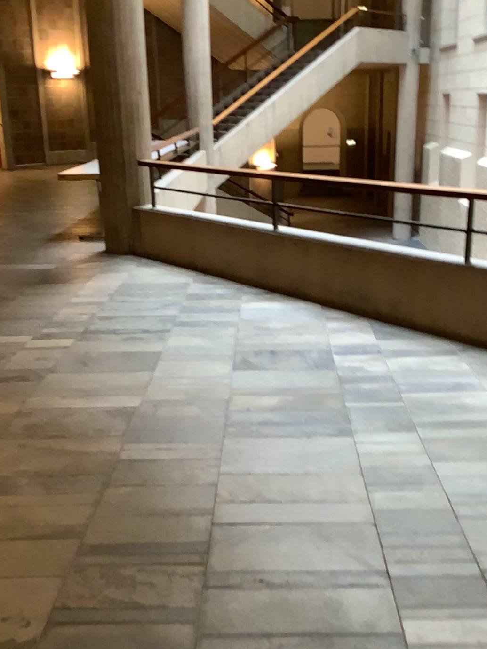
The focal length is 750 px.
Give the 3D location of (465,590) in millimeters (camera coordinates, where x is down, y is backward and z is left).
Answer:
(841, -2335, -701)

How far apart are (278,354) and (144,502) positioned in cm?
182

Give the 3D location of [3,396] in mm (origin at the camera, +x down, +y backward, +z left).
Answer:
(390, -4066, 1289)

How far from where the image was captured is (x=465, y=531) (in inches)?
105

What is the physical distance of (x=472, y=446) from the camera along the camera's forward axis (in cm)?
330

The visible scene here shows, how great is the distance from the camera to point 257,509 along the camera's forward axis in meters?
2.84

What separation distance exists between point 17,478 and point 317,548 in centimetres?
133

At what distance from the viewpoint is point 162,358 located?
453 centimetres

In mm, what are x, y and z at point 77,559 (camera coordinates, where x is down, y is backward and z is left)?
(798, -2559, 563)

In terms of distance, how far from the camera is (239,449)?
333 cm

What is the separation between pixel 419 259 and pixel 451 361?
0.80 meters

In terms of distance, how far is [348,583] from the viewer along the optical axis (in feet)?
7.84

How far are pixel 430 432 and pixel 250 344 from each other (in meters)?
1.58

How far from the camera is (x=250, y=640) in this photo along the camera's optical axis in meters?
2.16

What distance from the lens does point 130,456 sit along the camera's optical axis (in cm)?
330

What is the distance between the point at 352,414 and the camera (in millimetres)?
3679
